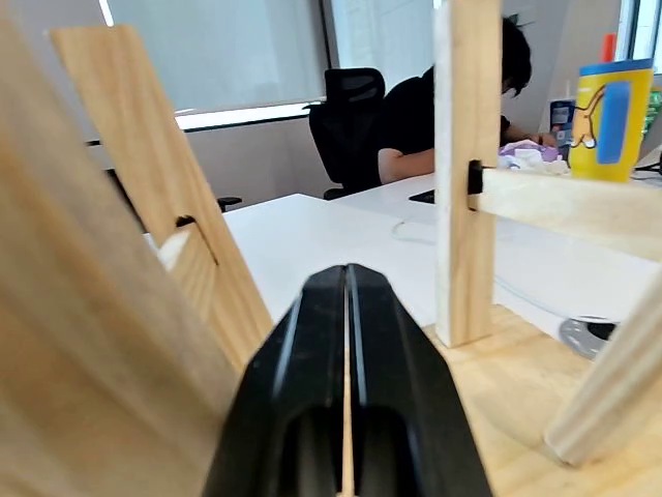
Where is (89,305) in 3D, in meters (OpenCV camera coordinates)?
(-0.047, 0.008, 0.060)

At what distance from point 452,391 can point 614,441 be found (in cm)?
12.5

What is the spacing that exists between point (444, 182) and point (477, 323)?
0.336 feet

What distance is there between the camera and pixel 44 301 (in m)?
0.055

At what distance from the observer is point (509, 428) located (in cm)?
16.2

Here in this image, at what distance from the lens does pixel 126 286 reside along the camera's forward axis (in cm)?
6.5

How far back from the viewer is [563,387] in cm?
18.1

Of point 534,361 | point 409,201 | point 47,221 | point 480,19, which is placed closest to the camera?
point 47,221

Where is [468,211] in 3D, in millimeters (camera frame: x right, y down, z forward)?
(80, -32, 191)

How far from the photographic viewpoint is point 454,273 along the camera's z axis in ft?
0.667

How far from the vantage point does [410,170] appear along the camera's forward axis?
910 millimetres

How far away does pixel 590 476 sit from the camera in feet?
0.446

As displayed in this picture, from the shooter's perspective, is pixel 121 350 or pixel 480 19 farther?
pixel 480 19

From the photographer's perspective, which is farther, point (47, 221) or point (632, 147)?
point (632, 147)

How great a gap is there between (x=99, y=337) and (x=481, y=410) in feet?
0.594

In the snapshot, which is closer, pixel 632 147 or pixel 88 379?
pixel 88 379

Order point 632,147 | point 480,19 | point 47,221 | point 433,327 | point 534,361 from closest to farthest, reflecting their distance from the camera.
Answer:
point 47,221, point 480,19, point 534,361, point 433,327, point 632,147

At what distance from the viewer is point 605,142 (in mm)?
405

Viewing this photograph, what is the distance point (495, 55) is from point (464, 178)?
64 millimetres

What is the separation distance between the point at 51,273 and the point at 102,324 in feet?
0.043

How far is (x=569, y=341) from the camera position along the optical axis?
239 millimetres

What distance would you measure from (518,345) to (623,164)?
0.375m

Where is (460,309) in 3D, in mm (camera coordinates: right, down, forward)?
(85, 31, 213)
